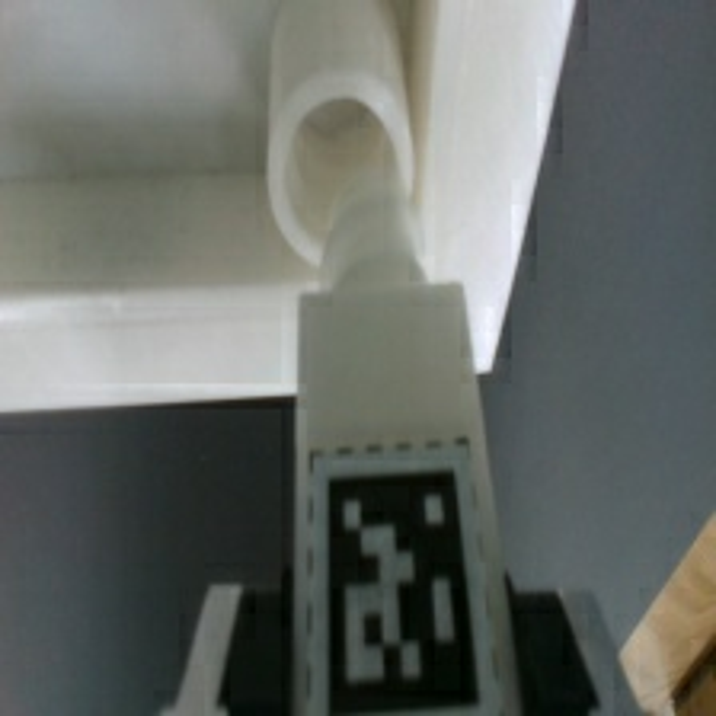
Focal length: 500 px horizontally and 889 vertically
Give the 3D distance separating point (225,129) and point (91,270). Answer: 1.6 inches
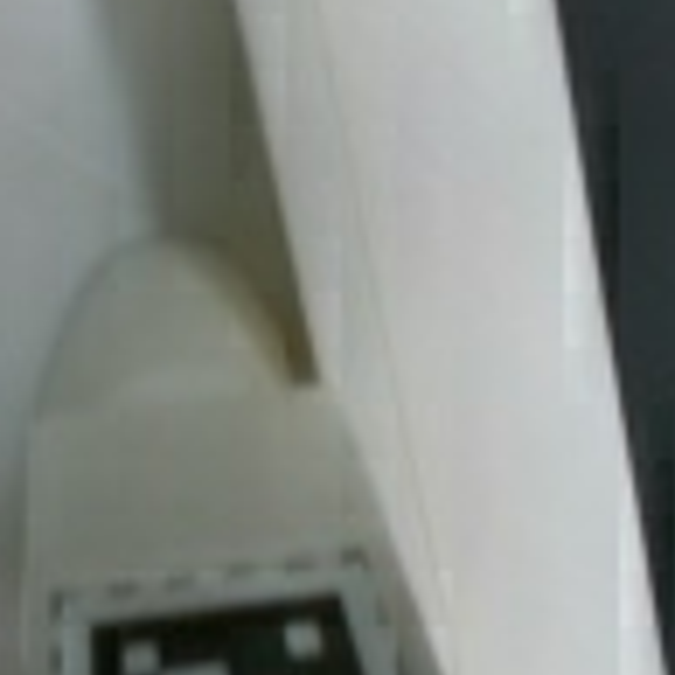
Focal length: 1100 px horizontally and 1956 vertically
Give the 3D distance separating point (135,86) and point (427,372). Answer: 1.6 inches
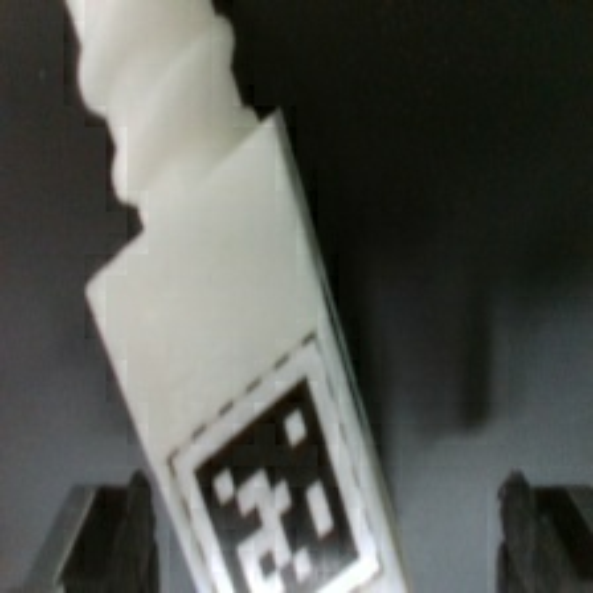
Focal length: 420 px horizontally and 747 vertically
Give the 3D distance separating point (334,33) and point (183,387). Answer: 1.9 inches
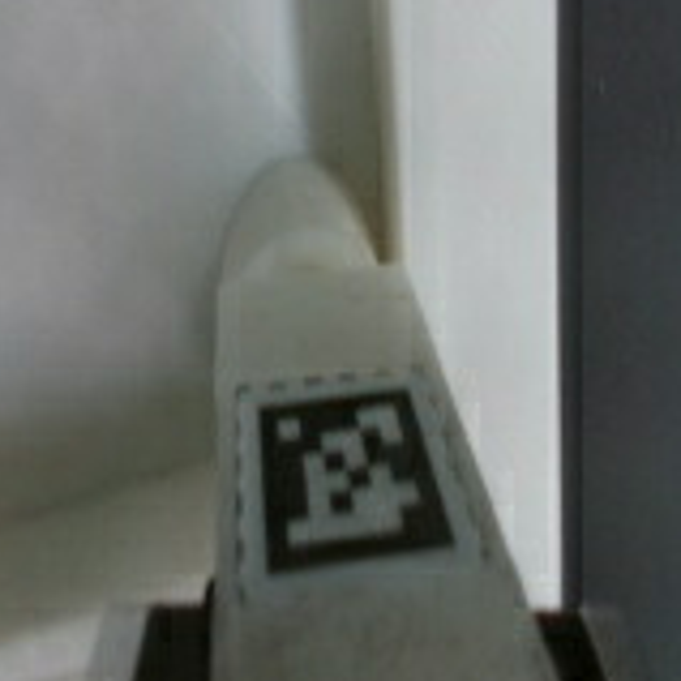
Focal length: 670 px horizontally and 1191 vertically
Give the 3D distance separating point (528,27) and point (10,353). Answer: 4.3 inches
